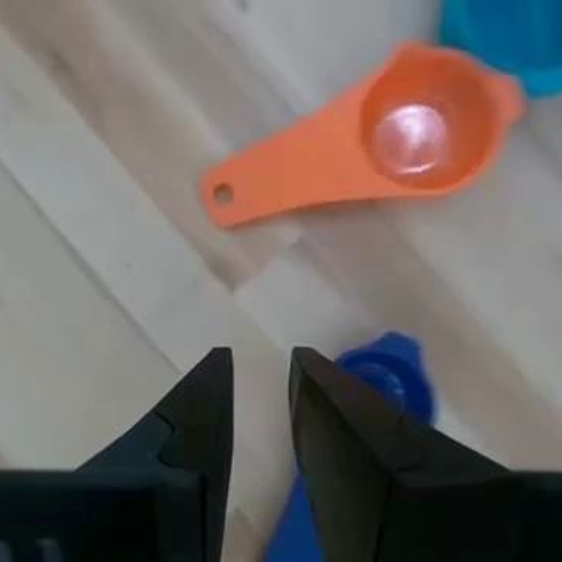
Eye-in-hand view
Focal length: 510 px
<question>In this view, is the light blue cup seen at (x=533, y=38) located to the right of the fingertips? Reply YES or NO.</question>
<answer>YES</answer>
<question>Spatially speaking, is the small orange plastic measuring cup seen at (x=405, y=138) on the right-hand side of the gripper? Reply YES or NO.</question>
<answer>YES</answer>
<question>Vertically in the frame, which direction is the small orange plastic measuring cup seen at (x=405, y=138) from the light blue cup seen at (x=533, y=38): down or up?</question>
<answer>down</answer>
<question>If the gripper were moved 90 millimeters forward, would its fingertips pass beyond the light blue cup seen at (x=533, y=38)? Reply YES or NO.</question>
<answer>NO</answer>
